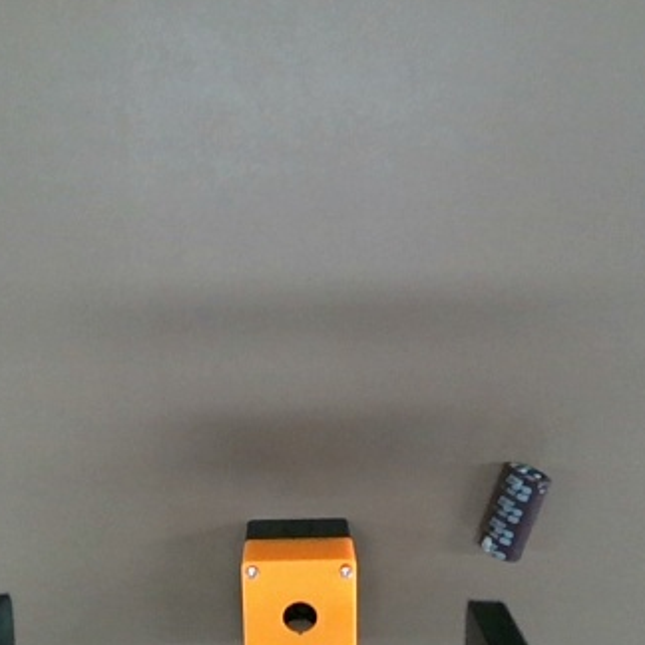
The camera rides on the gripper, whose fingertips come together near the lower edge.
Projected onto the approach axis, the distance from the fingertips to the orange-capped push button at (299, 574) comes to three hundred seven millimetres.
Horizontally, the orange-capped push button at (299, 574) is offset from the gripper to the right.
